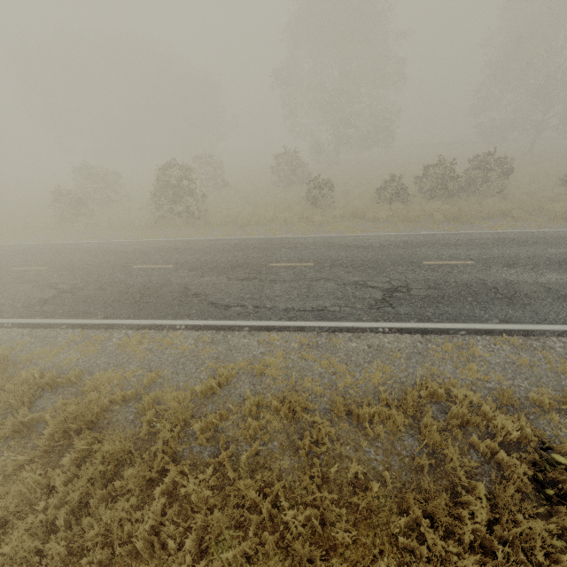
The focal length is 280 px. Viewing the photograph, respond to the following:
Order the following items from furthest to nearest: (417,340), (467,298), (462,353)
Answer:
(467,298) → (417,340) → (462,353)

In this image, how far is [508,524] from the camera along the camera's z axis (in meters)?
3.95

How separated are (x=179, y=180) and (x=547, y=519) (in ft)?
62.6

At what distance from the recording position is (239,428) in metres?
5.59

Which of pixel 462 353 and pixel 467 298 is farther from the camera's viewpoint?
pixel 467 298

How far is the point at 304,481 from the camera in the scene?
4.48 metres

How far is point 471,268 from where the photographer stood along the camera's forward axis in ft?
32.8

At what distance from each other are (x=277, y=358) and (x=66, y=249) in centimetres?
1392

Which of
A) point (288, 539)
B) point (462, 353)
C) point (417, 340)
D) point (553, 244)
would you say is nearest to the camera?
point (288, 539)

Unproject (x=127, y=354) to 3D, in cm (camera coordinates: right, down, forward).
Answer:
(-423, 193, 766)

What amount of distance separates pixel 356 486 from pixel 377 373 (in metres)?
2.29

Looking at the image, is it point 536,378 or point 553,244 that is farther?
point 553,244

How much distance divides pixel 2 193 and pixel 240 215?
95.1 ft

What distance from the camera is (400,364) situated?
6746 mm

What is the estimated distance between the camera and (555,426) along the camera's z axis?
521cm

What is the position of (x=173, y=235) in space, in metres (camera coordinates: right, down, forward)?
(-6.35, -2.78, 16.33)

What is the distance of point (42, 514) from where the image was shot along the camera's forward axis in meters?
4.12

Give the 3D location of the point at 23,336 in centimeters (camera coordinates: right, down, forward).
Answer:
(-796, 161, 868)

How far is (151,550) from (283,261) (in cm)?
901

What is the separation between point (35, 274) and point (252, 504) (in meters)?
13.1

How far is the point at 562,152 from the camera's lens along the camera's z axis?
30281 millimetres

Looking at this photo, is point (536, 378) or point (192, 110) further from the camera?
point (192, 110)
